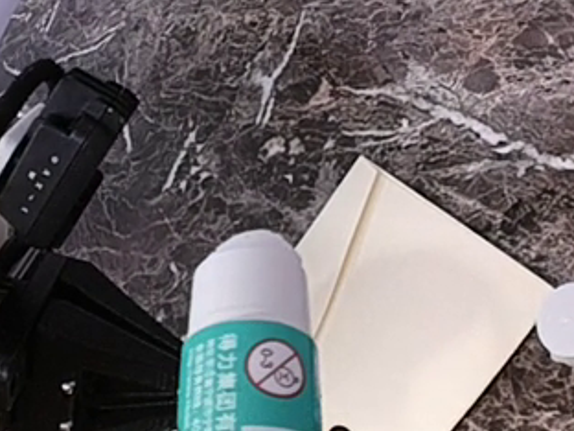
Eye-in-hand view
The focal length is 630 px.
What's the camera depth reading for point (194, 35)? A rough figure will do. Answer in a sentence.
The depth of point (194, 35) is 16 in.

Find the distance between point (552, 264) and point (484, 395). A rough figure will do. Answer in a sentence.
Measured point to point, point (552, 264) and point (484, 395) are 2 in apart.

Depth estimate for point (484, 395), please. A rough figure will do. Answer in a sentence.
From where the picture was taken, point (484, 395) is about 8 in away.

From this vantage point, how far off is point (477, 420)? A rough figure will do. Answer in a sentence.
Measured from the camera, point (477, 420) is 8 in away.

